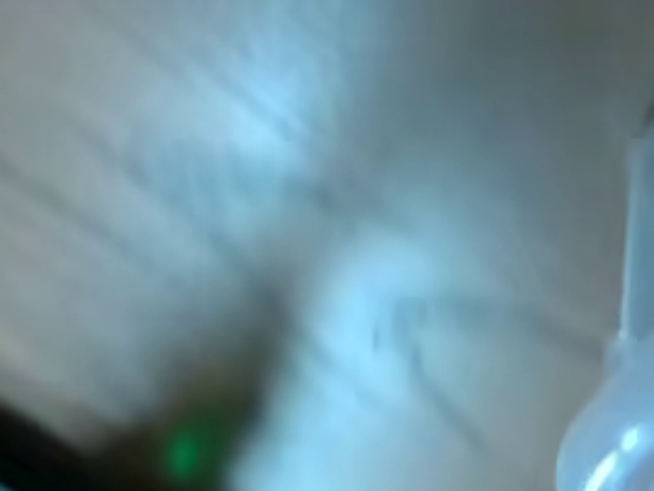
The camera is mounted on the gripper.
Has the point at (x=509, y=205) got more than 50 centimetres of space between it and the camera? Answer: no
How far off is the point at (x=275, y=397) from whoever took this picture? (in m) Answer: The point at (x=275, y=397) sits about 0.321 metres away.
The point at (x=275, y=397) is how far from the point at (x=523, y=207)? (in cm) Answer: I'd say 13.1 centimetres.
